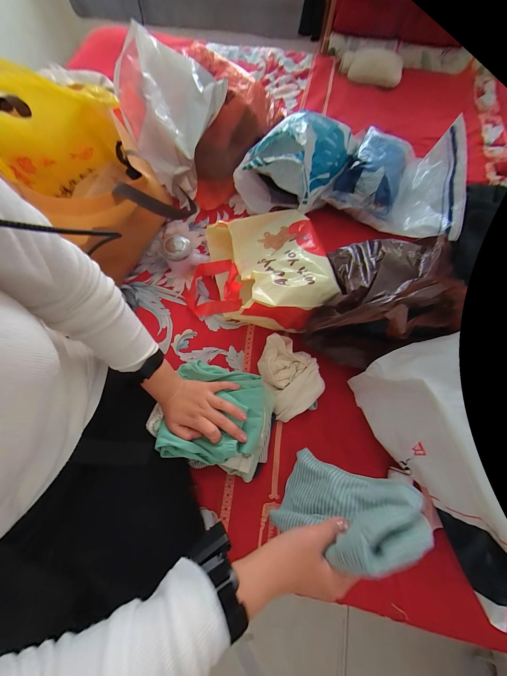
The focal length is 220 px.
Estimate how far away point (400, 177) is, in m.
0.550
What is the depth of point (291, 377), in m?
0.461
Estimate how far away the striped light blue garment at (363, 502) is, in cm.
30.4
